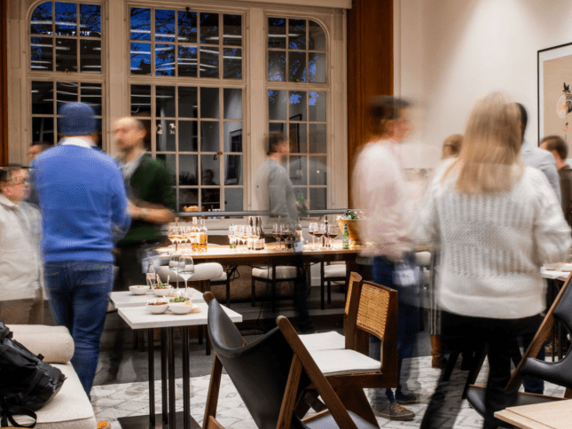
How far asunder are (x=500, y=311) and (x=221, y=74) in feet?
21.7

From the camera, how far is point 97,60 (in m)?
7.83

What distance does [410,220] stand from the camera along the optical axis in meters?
3.46

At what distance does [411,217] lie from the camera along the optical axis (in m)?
3.46

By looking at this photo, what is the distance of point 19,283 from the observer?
373 cm

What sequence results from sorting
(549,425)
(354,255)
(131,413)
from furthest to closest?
1. (354,255)
2. (131,413)
3. (549,425)

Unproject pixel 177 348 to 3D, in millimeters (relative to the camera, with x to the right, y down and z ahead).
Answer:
(-823, 1021, 5001)

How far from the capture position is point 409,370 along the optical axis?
12.9 feet

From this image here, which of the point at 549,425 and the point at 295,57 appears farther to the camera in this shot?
the point at 295,57

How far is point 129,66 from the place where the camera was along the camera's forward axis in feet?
26.0

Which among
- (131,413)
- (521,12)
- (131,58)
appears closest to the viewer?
(131,413)

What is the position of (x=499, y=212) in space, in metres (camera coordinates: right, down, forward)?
(0.70, -0.01, 2.16)

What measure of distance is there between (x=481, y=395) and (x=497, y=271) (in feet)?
1.83

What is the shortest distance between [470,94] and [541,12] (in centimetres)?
127

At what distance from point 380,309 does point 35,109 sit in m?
6.15

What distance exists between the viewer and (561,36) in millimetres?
6166

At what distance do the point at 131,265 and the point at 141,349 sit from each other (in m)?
1.59

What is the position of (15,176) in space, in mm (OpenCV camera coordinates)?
(-1594, -222, 3866)

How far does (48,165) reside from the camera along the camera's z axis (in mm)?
2983

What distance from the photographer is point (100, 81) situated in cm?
783

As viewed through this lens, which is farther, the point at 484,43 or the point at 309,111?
the point at 309,111

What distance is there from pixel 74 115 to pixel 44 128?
4.99m

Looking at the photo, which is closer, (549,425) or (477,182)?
(549,425)
